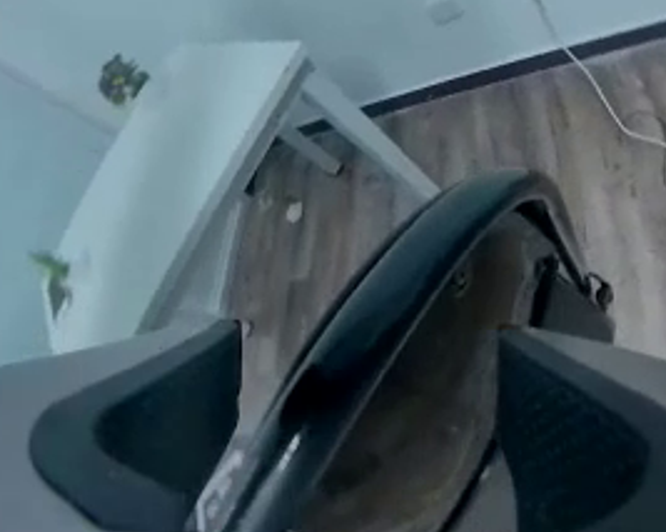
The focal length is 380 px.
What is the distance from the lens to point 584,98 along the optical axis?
0.92m

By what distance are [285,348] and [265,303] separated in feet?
0.68

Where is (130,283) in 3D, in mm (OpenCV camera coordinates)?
(-346, 44, 632)

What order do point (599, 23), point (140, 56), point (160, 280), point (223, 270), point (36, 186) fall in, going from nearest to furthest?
point (160, 280)
point (599, 23)
point (36, 186)
point (140, 56)
point (223, 270)

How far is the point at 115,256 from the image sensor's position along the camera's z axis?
0.69 m

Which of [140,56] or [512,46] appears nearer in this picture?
[512,46]

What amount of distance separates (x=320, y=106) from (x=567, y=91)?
85.1 centimetres

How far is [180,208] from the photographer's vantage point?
1.960 ft

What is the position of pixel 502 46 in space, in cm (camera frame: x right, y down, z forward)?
(52.9, -64.9, 94.7)

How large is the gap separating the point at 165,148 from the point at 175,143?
3.5cm

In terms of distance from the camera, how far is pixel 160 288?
1.893 feet

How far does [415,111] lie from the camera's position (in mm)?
1297

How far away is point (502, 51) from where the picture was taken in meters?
0.96

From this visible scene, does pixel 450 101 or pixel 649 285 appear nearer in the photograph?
pixel 649 285

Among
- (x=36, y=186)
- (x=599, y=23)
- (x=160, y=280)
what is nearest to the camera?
(x=160, y=280)

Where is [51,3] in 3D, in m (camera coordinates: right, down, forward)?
(-1.005, -0.806, 0.915)

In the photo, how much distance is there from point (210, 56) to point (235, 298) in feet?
3.62

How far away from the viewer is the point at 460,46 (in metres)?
0.97

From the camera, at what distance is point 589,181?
0.90 meters

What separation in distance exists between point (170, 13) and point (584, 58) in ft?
4.45

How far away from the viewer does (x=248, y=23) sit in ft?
3.23

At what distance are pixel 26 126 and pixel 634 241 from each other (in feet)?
6.01

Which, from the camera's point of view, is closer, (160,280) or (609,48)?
(160,280)
